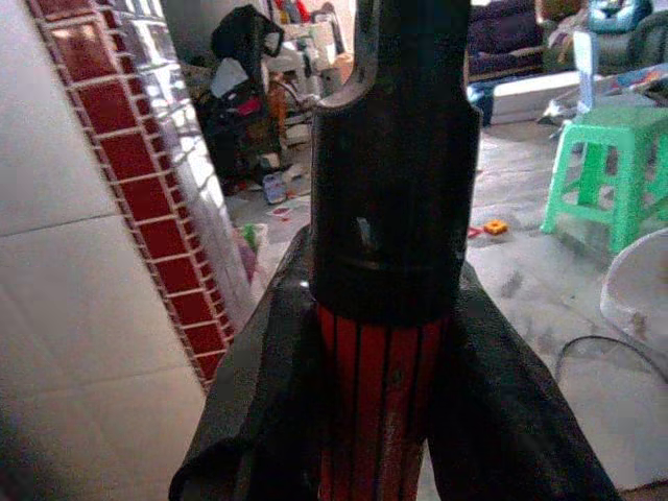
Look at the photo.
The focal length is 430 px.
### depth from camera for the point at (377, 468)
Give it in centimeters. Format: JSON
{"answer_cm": 7.5}

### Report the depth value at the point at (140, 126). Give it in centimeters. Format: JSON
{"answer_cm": 41.5}

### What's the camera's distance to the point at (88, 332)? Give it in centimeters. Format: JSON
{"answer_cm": 54.3}

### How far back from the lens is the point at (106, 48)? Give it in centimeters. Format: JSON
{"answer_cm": 37.9}

